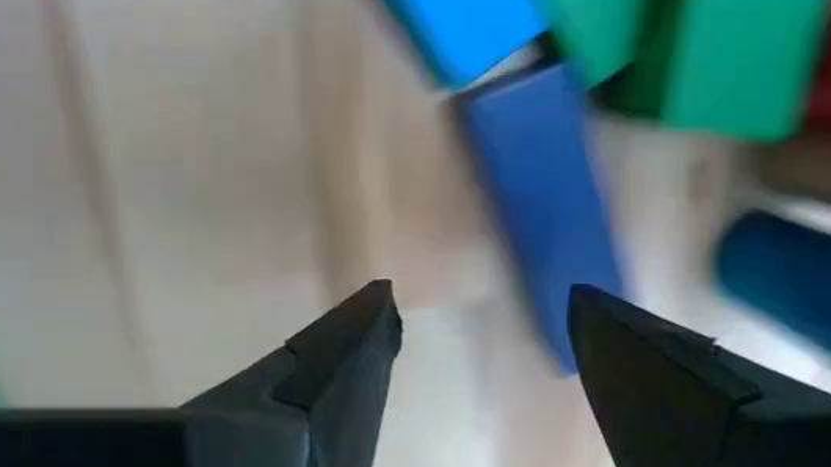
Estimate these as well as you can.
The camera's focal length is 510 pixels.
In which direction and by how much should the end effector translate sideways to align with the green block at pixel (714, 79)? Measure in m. right: 0.042
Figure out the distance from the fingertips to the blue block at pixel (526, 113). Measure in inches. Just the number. 1.6
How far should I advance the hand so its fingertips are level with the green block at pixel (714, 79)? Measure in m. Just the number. 0.005
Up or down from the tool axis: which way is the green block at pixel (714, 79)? up
